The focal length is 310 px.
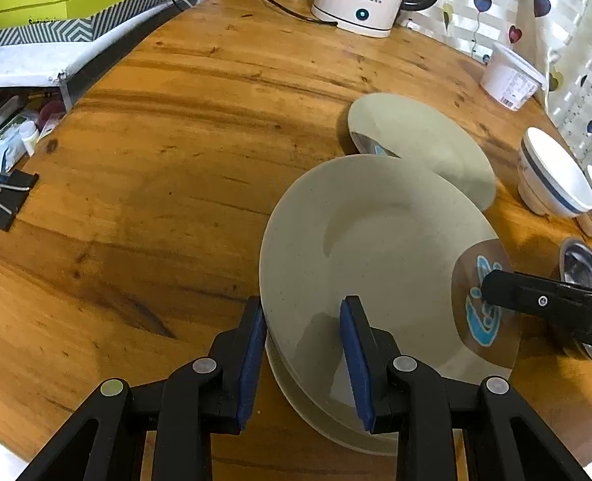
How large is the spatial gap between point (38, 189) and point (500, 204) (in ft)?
1.32

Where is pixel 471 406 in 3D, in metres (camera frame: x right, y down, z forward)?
(0.046, 0.045, 0.064)

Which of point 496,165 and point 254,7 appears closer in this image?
point 496,165

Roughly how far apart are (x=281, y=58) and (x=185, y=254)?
0.851 ft

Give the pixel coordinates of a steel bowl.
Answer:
[581,264]

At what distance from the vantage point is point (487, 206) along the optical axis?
0.22 metres

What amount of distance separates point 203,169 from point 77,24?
1.063ft

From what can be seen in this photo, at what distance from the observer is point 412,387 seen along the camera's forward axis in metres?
0.07

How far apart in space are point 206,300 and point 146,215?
0.223ft

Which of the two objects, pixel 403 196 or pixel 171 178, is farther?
pixel 171 178

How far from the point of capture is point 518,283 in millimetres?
127

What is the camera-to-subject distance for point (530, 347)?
0.599 ft

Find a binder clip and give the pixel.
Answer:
[7, 201]

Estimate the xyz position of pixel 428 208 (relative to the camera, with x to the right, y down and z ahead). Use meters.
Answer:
(0.080, -0.019, 0.176)

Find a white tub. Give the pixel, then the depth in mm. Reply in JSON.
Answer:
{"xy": [510, 77], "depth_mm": 365}

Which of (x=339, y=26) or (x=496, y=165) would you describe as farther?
(x=339, y=26)

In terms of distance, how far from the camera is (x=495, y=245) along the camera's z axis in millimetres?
168

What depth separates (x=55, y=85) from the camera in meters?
0.25

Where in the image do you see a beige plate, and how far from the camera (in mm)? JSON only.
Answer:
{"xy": [378, 241], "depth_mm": 162}

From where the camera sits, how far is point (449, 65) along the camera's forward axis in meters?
0.45

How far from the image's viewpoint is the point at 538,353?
0.18 meters
